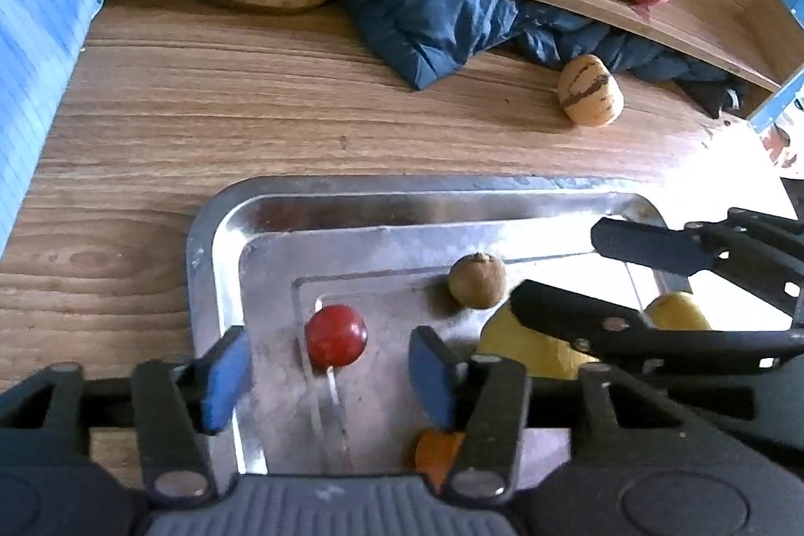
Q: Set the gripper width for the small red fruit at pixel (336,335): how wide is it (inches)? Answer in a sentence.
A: The real width of the small red fruit at pixel (336,335) is roughly 0.9 inches.
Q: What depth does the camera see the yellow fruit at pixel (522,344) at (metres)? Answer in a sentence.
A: The estimated depth of the yellow fruit at pixel (522,344) from the camera is 0.181 metres.
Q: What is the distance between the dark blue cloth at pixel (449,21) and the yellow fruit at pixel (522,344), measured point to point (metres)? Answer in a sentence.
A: The actual distance between the dark blue cloth at pixel (449,21) and the yellow fruit at pixel (522,344) is close to 0.201 metres.
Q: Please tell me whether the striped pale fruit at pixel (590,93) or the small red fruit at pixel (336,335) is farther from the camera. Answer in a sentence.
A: Of the striped pale fruit at pixel (590,93) and the small red fruit at pixel (336,335), the more distant from the viewpoint is the striped pale fruit.
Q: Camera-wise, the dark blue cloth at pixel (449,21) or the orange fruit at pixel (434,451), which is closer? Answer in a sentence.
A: Between the dark blue cloth at pixel (449,21) and the orange fruit at pixel (434,451), the lens is nearest to the orange fruit.
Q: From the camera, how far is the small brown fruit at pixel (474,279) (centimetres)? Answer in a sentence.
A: Measured from the camera, the small brown fruit at pixel (474,279) is 21.5 centimetres away.
